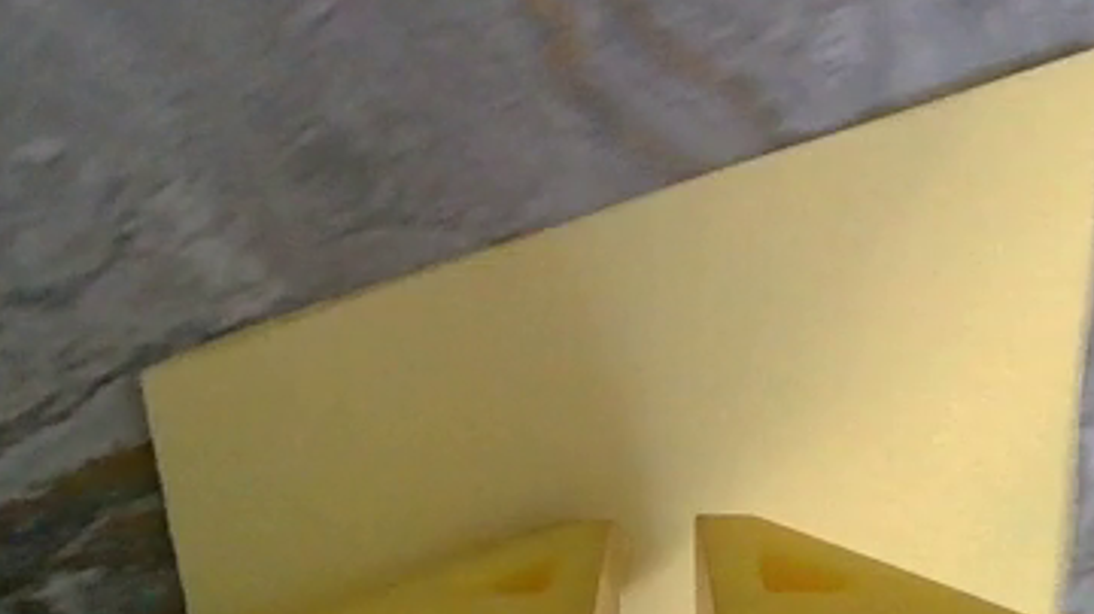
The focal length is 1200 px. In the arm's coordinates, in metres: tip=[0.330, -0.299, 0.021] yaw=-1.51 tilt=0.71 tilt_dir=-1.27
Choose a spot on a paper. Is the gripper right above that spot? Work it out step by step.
Paper: pixel (822, 335)
Going straight down, the gripper lands at: (609, 550)
Gap right in the picture: about 0.024 m
Gap up in the picture: about 0.013 m
Picture right, in the arm's axes = (cos(yaw), sin(yaw)) = (cos(-1.51), sin(-1.51)) = (0.061, -0.998)
Picture up, in the arm's axes = (-sin(yaw), cos(yaw)) = (0.998, 0.061)
Move = gap right * picture right + gap up * picture up = 0.024 * (0.061, -0.998) + 0.013 * (0.998, 0.061) = (0.014, -0.023) m
Goal = tip + move = (0.330, -0.299) + (0.014, -0.023) = (0.344, -0.322) m
Distance to move = sqrt(0.014^2 + (-0.023)^2) = 0.027 m
Lined up (within 0.02 m)? 0.027 >= 0.02, so no
